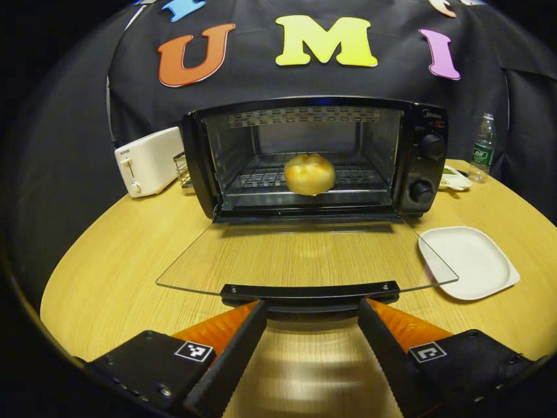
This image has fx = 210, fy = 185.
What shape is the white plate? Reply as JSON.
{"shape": "rounded square"}
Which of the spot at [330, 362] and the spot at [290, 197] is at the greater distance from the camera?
The spot at [290, 197], by depth.
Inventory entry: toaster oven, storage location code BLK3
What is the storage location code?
BLK3
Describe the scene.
A black countertop appliance sits on a light wooden table, with a round golden bread bun in it. A white toaster is on the left, and a white plate and a clear bottle are on the right. Colorful letters hang on a black cloth behind, and two gripper fingers reach in from the bottom.
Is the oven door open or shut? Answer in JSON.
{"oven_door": "open"}
